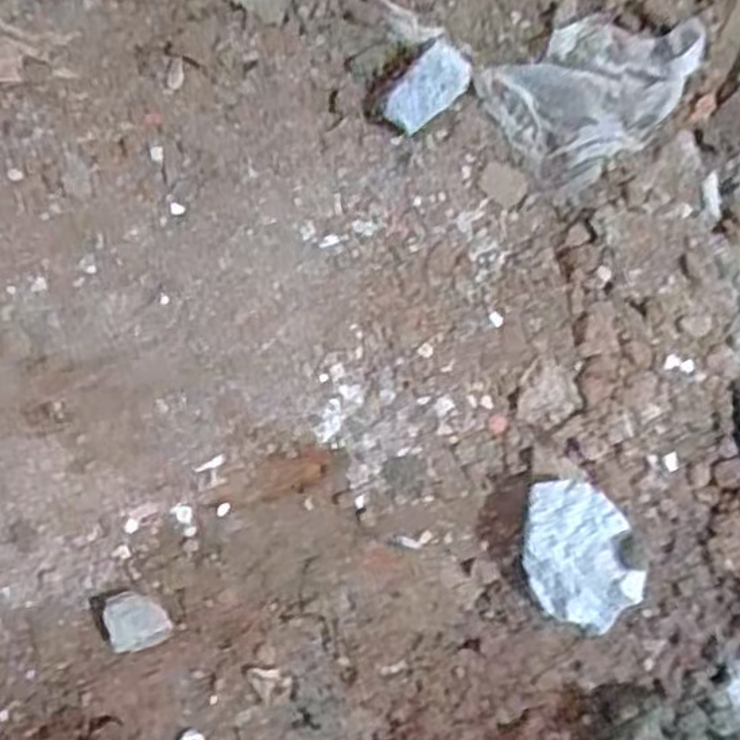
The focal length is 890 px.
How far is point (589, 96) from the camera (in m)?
0.506
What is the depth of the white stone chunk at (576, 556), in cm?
44.7
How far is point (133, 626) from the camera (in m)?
0.442
